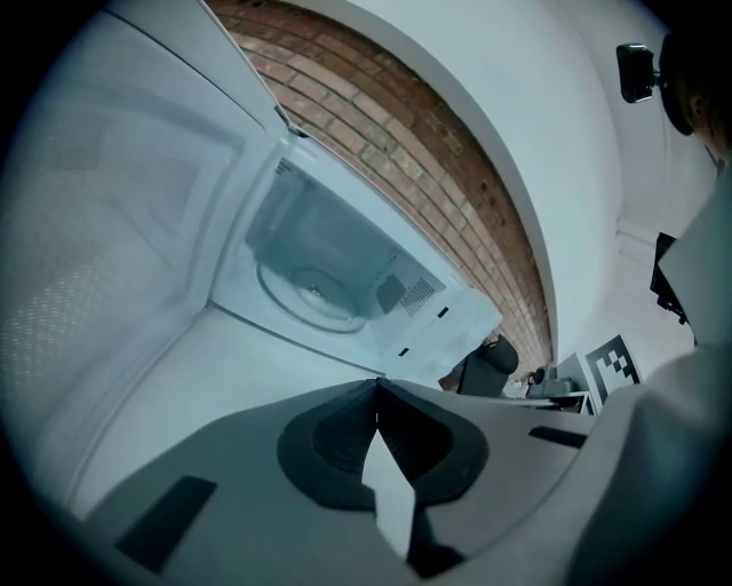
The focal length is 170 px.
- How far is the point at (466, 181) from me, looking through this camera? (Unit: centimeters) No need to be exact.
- about 49 centimeters
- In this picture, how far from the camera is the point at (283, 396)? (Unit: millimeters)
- about 184 millimeters
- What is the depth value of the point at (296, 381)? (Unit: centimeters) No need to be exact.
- about 21 centimeters
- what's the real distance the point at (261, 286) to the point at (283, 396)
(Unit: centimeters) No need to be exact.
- about 16 centimeters
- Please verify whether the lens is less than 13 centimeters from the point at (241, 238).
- no
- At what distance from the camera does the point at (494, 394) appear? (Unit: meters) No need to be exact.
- about 0.84 meters
